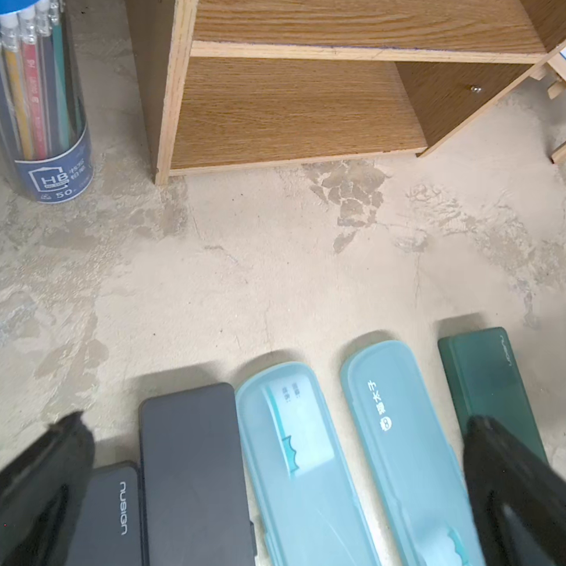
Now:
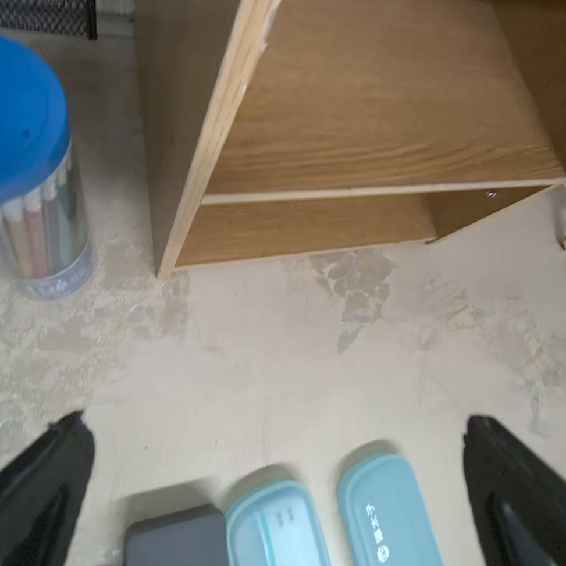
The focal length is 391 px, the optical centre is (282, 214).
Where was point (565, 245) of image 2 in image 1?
[554, 159]
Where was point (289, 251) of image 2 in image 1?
[282, 156]
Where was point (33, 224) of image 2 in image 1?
[30, 67]
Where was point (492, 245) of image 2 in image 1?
[482, 159]
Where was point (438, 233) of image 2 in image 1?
[427, 143]
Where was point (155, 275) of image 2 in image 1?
[153, 180]
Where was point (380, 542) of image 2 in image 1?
[383, 413]
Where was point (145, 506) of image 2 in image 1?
[157, 384]
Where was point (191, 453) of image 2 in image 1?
[198, 339]
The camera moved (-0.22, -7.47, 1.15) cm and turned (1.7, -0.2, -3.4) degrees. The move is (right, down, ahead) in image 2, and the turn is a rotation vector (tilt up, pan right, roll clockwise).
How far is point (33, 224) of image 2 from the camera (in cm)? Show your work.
In image 1: (30, 67)
Lens distortion: small, but non-square pixels can throw off triangulation
Depth by eye: about 18.4 cm
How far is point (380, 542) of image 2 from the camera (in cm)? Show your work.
In image 1: (383, 413)
Lens distortion: small, but non-square pixels can throw off triangulation
Depth by eye: about 31.7 cm
